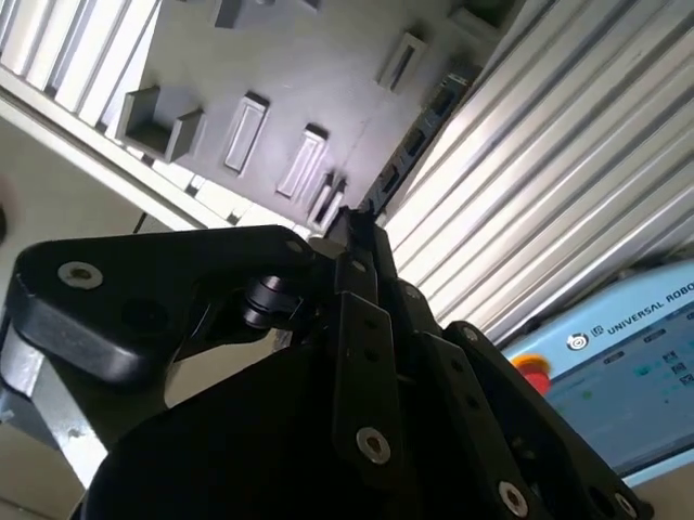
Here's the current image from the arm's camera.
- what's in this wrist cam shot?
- A black robot gripper over a slotted metal table, with a grey plate with raised rectangular features at the top and a light-blue Universal Robots teach pendant on the right.
- Camera distance of pixel (x=67, y=40) in m? No need to be exact.
- 0.30 m, roughly.
- Need depth of pixel (x=565, y=299) from the camera. In m, please. No need to be exact.
- 0.37 m or so.
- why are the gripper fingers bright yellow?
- They're not, they're black.
- What's the range from the camera to the point at (x=418, y=141) in m? No need to be exact.
- Somewhere near 0.16 m.
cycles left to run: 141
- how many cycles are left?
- 141 cycles
